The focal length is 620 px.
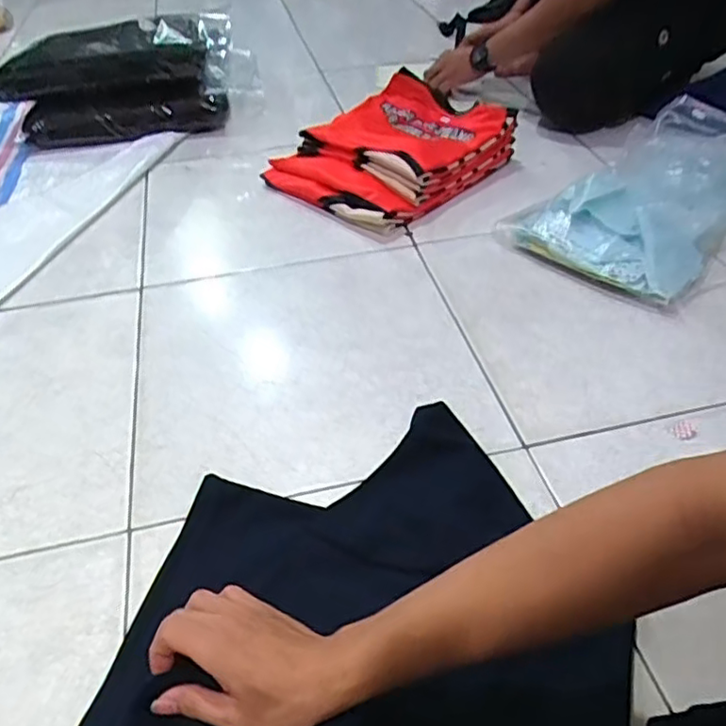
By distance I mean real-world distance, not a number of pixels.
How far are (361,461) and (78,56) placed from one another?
0.94m

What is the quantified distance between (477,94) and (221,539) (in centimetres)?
105.7

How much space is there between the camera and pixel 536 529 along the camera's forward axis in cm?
40.2

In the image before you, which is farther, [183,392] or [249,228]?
[249,228]

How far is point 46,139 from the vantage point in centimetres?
114.7

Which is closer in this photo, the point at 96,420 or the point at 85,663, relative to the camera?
the point at 85,663

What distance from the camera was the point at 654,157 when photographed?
88.0 cm

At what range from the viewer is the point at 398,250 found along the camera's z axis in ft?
2.91

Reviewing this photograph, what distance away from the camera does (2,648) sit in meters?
0.51

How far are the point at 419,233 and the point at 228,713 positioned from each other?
0.67 metres

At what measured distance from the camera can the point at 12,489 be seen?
62.1 cm

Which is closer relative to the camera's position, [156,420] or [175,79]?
[156,420]

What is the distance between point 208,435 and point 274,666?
28.9 cm

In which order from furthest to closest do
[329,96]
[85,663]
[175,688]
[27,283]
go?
[329,96] > [27,283] > [85,663] > [175,688]

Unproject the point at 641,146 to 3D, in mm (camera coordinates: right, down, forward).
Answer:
(400, -311, 891)

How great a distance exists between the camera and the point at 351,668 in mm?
418

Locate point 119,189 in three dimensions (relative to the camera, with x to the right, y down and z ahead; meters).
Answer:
(-0.398, -0.282, 1.013)

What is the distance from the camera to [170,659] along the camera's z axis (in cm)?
45.0

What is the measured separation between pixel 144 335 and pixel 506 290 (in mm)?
469

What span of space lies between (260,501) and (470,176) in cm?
63.2

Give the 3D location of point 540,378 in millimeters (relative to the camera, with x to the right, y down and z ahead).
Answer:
(201, 18, 703)

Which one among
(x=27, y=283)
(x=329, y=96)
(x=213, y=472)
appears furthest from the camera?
(x=329, y=96)

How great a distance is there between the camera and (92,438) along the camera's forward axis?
66.4cm
